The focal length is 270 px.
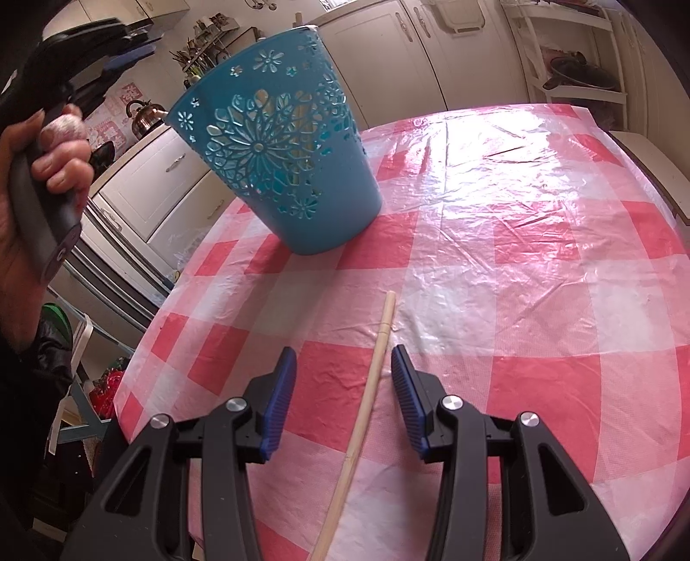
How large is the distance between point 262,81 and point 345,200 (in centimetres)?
10.3

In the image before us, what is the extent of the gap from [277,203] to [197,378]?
0.504 feet

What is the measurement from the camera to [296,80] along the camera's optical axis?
11.6 cm

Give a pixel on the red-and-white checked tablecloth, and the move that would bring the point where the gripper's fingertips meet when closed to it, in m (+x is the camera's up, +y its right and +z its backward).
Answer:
(518, 242), offset (0.065, 0.103, -0.005)

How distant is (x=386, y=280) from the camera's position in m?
0.17

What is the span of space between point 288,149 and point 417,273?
4.34 inches

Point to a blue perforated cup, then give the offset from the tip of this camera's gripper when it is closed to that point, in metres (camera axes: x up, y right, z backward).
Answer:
(280, 168), offset (0.112, -0.042, -0.022)

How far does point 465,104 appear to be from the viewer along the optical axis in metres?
0.81

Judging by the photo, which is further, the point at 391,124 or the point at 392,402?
the point at 391,124

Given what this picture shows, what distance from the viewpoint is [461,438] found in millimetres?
61

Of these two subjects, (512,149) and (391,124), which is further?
(391,124)

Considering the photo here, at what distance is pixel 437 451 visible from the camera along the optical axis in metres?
0.06

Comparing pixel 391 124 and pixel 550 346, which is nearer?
pixel 550 346

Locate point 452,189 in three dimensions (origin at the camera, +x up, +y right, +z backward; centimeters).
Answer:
(8.0, 8.6, -19.1)

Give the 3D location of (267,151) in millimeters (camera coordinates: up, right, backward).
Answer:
(83, -47, -141)

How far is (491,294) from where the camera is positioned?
12.5cm

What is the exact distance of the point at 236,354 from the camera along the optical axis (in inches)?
7.25

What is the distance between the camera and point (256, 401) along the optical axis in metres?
0.08

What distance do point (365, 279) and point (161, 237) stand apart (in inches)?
45.47
